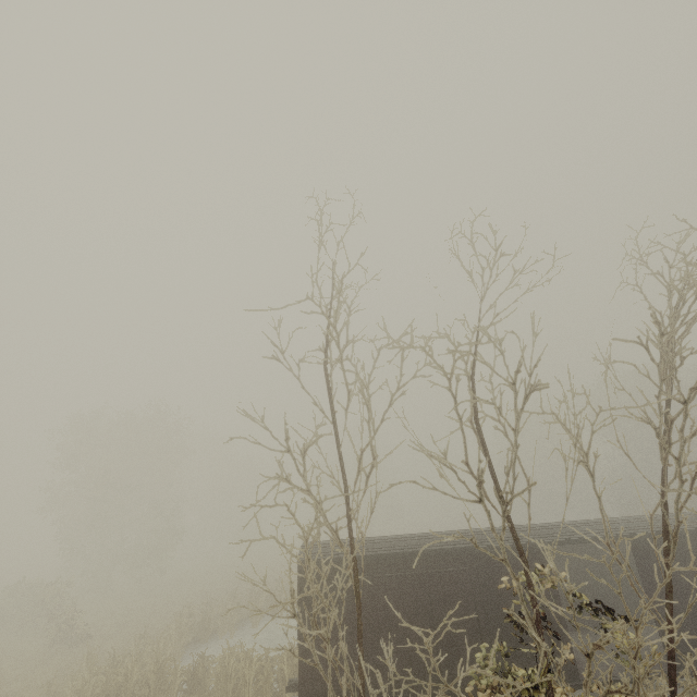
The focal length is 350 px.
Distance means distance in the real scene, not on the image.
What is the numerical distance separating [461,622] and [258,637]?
15845 mm

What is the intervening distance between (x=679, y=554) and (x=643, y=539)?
46.5 inches

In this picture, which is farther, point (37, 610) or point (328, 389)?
point (37, 610)

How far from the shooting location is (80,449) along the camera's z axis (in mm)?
32344

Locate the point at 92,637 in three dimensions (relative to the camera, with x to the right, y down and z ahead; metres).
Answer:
(-14.85, 16.74, 20.17)

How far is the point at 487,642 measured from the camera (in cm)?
1014

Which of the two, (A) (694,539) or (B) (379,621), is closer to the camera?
(B) (379,621)

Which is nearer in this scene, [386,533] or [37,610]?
[37,610]

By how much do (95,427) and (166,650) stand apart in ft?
85.6

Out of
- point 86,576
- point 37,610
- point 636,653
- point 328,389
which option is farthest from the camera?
point 86,576

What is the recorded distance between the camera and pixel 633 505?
111 feet

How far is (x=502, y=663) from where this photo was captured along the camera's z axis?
9.94 metres

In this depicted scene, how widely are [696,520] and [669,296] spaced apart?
11220mm

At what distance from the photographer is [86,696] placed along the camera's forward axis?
12523 millimetres

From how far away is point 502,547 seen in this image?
418cm

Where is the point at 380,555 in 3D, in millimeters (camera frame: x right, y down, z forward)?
(997, 6441, 10820)

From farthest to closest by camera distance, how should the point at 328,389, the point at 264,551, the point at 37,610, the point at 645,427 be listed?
the point at 264,551 > the point at 645,427 > the point at 37,610 > the point at 328,389

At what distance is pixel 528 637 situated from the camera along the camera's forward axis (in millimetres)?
10203

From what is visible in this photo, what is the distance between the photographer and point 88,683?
12.6 meters
